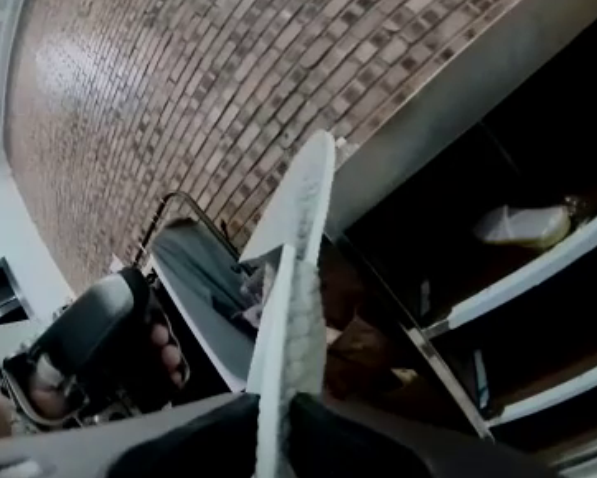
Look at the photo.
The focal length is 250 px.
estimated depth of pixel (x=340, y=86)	0.751 metres.
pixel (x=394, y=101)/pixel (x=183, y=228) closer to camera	Pixel (x=394, y=101).
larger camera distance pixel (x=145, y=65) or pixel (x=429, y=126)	Pixel (x=145, y=65).
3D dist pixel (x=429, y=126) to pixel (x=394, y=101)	0.508 metres.
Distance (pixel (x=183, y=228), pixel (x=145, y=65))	0.893 metres.
